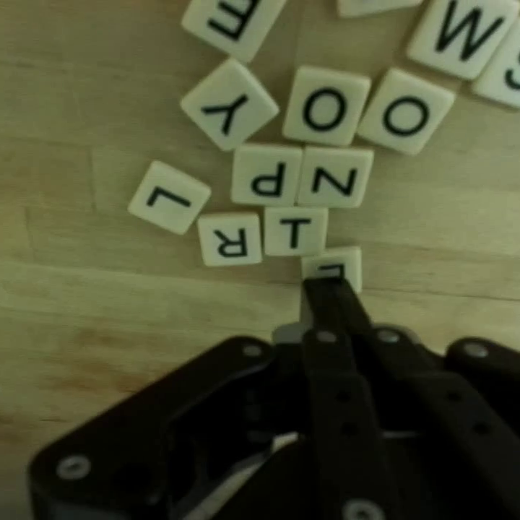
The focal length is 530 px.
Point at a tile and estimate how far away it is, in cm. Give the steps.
Pixel: (228, 105)
Edges: (201, 129), (259, 81)
Size in pixels = √((259 − 201)² + (129 − 81)²) = 75 px
Real size ≈ 1.9 cm
Depth = focal length × real size ÷ size in pixels = 530 × 1.9 ÷ 75 = 13.4 cm
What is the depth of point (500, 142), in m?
0.14
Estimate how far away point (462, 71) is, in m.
0.13
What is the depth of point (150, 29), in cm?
12.6
